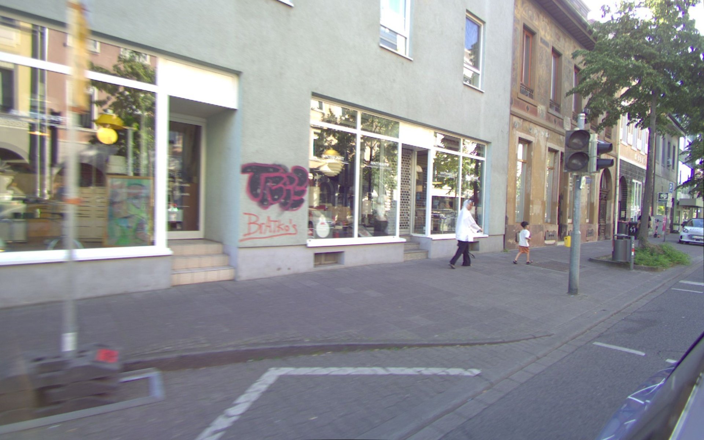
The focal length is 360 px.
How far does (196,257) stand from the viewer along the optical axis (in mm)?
5904

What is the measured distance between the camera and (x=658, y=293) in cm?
715

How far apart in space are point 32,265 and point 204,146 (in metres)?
3.51

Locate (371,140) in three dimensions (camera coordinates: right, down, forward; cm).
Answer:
(62, -187, 940)

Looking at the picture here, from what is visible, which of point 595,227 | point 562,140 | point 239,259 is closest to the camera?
point 239,259

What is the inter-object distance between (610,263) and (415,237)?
18.8 ft

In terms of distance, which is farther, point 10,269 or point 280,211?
point 280,211

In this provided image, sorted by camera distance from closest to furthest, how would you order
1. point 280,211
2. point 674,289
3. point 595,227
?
point 280,211 < point 674,289 < point 595,227

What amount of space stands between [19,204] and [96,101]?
4.42 m

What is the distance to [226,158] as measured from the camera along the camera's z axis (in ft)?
20.8

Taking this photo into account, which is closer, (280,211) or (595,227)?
(280,211)

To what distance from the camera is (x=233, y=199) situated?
6130 millimetres

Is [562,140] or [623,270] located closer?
[623,270]

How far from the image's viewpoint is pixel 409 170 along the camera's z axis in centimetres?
974

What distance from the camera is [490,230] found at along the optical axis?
440 inches

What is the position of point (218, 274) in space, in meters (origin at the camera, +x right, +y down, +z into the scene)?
(-2.07, 0.90, 5.85)

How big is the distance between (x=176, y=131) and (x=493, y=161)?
8884 millimetres

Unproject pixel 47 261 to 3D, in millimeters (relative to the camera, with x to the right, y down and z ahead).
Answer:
(-3620, 530, 4397)

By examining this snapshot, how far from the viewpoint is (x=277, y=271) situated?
21.2 ft

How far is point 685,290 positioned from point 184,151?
36.2ft

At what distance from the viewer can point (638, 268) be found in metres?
9.70

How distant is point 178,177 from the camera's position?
7.86 metres

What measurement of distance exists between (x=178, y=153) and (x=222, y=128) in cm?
280
